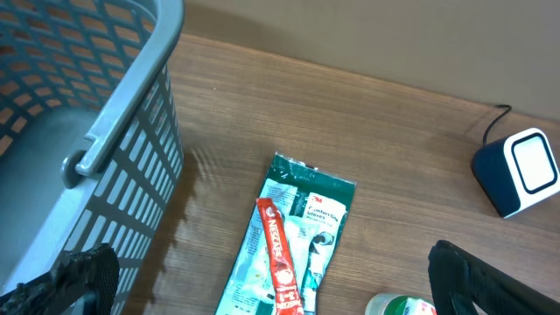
How much farther away does the point at (374, 88) sit than the point at (100, 139) in cm? No need to be exact. Digits only. Answer: 40
Please compute the straight-line distance between the point at (374, 88) and the point at (151, 291). Measure in cm. No need to be exact. Digits only. Answer: 50
Which is at less depth: the point at (120, 217) or the point at (173, 233)? Answer: point at (120, 217)
Could you estimate how far the point at (505, 303) is from the camera in cm? No need to be exact. Digits only. Answer: 6
What distance is the point at (167, 190) from the camera at in cm? No need to be exact. Digits only. Answer: 36
